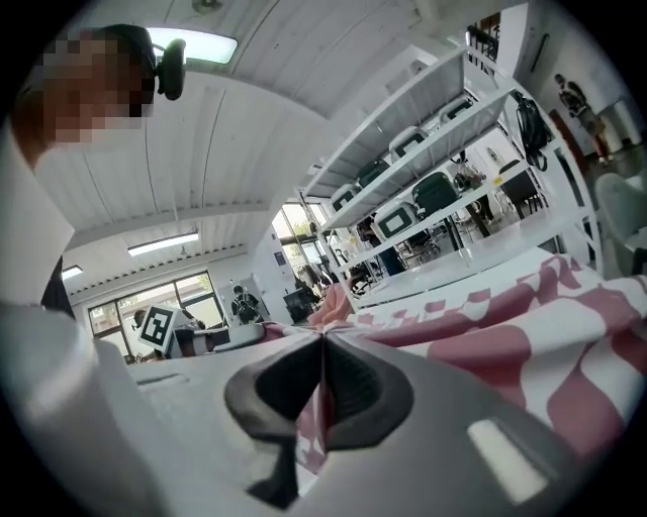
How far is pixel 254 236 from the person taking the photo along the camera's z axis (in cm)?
387.5

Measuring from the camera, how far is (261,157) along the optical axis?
6.264 ft

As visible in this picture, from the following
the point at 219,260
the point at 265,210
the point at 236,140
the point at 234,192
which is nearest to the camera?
the point at 236,140

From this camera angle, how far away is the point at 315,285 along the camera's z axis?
520.3cm

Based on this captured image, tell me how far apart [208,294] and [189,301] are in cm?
53.8

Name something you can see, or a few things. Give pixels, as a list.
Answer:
- tablecloth [525, 332]

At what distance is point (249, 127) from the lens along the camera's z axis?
55.00 inches

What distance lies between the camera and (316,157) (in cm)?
204.3

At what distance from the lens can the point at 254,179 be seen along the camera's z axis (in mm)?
2254

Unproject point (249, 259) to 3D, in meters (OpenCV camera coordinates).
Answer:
(-2.212, 0.000, 4.281)

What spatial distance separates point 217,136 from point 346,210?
1.755 metres

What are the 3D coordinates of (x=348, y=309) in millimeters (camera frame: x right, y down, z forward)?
(316, 653, 1909)

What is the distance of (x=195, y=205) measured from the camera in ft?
6.569

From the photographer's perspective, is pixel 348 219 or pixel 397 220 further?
pixel 348 219

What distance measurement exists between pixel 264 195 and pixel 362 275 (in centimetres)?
257.5

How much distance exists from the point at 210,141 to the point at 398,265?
3235 millimetres

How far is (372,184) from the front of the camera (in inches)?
40.10

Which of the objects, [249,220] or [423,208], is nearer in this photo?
[423,208]
